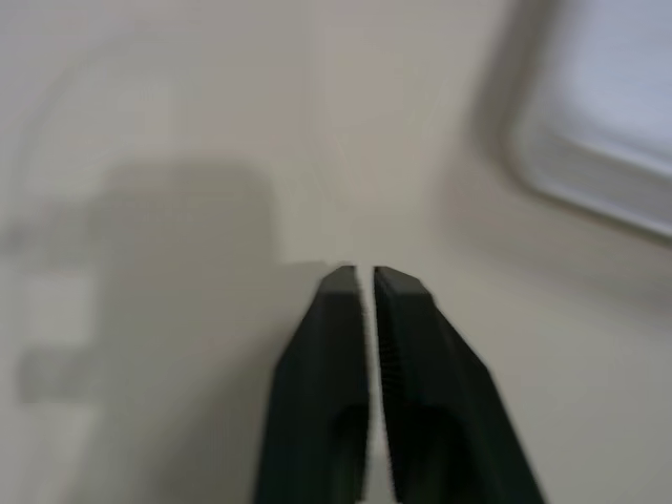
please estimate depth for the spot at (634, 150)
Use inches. roughly 4.5 inches
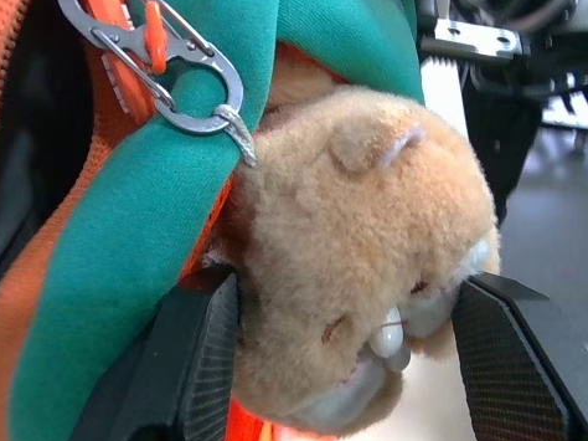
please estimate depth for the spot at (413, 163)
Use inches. roughly 3.7 inches
